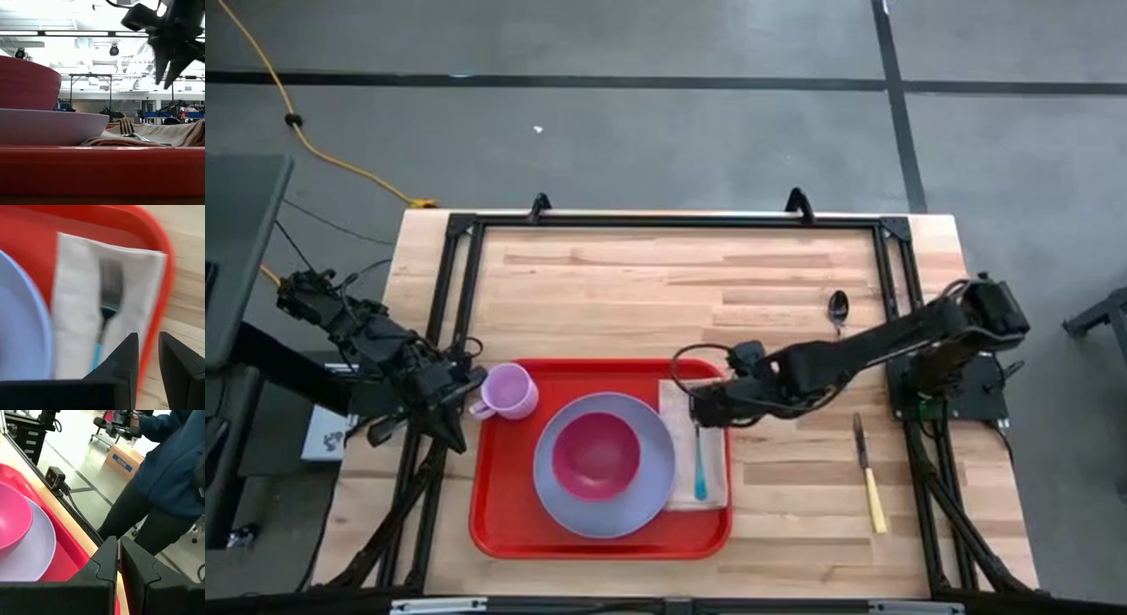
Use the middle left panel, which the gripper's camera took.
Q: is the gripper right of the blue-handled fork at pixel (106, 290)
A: yes
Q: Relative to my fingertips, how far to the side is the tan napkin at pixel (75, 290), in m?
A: left: 0.074m
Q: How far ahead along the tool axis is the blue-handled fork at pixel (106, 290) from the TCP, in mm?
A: 100mm
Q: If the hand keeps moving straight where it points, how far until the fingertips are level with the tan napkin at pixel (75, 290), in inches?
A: 4.4in
